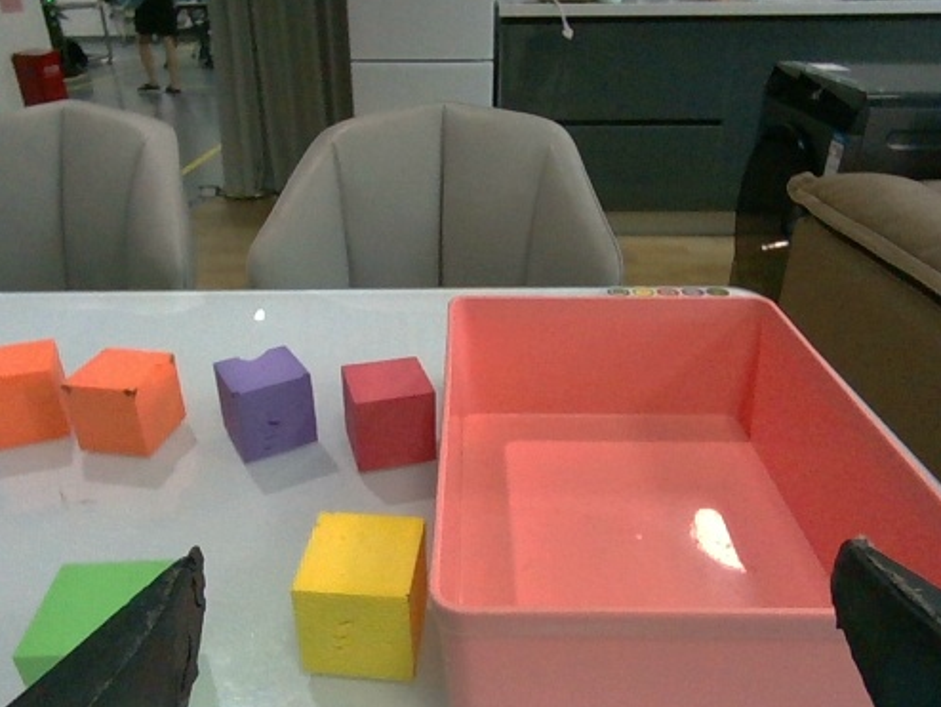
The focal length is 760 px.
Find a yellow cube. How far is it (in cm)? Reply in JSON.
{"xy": [359, 585], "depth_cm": 37.5}
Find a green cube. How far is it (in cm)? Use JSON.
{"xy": [88, 595], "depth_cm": 36.8}
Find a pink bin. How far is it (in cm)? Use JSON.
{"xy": [663, 467], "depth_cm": 56.4}
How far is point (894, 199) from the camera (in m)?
1.411
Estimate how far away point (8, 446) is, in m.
0.599
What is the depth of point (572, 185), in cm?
98.9
